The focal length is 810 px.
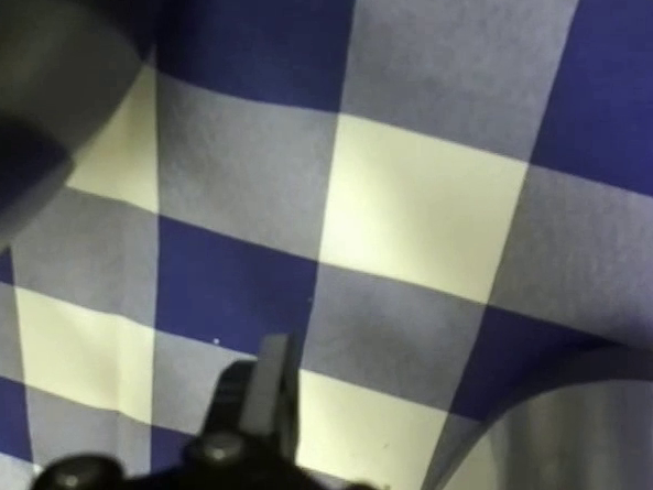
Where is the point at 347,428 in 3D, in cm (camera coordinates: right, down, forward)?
(0.6, 5.3, 23.2)

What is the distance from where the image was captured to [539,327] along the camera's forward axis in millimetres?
195

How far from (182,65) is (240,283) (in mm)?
59

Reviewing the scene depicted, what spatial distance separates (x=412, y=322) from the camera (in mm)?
204

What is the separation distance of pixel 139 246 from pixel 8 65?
11.8 cm

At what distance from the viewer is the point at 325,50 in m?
0.170

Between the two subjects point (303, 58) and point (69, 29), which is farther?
point (303, 58)

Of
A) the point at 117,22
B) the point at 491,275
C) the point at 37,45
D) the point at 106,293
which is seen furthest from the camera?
the point at 106,293

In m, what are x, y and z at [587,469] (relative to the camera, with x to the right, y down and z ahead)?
(0.052, 0.045, 0.157)

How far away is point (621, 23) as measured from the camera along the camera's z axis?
0.497 ft

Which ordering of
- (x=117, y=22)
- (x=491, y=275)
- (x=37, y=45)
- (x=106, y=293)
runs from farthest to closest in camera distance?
(x=106, y=293), (x=491, y=275), (x=117, y=22), (x=37, y=45)

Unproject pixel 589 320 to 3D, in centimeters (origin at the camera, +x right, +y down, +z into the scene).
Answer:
(6.3, 1.8, 18.9)

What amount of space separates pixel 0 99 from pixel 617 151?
4.69 inches

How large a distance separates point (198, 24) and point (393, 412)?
0.115 meters

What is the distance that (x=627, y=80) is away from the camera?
157 millimetres

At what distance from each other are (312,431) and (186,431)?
4.2 centimetres

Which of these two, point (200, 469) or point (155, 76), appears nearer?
point (200, 469)

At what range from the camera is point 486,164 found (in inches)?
6.88

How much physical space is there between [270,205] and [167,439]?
0.100 metres

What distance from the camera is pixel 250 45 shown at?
0.174 metres

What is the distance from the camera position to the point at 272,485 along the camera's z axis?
4.25 inches

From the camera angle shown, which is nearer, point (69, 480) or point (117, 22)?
point (69, 480)

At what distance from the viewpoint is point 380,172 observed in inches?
7.19
